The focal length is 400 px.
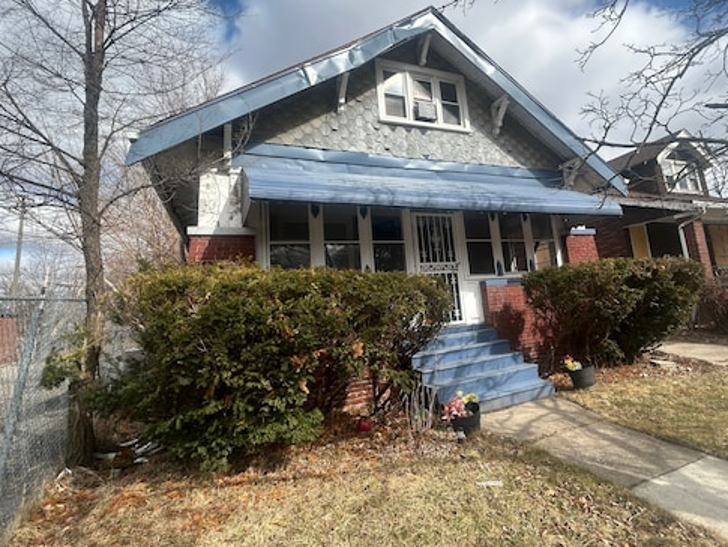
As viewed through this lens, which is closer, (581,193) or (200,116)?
(200,116)

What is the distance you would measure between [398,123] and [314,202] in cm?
341

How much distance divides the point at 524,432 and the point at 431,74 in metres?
7.34

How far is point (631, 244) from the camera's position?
45.5 feet

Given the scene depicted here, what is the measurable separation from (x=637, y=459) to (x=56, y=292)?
644cm

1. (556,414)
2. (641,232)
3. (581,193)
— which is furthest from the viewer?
(641,232)

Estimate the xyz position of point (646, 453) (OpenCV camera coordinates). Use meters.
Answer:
(2.96, 1.86, 4.07)

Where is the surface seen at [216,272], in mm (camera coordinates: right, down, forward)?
(-1524, -30, 4399)

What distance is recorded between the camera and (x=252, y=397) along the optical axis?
159 inches

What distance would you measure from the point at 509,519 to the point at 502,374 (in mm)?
3189

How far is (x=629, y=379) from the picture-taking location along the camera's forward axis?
259 inches

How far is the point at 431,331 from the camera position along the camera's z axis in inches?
208

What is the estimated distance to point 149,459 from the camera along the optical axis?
4.96 meters

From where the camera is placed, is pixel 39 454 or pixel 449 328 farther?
pixel 449 328

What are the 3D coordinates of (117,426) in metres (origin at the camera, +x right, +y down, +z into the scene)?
(-3.32, 2.05, 6.00)

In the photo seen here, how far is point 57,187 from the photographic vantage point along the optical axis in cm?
493

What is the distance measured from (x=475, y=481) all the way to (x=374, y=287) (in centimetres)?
215

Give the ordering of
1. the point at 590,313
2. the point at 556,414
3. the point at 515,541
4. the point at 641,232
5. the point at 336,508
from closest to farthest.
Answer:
the point at 515,541, the point at 336,508, the point at 556,414, the point at 590,313, the point at 641,232

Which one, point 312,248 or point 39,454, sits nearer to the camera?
point 39,454

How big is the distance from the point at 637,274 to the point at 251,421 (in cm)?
655

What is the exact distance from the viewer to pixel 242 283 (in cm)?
403

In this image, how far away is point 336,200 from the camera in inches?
233

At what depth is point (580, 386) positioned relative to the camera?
6.36m
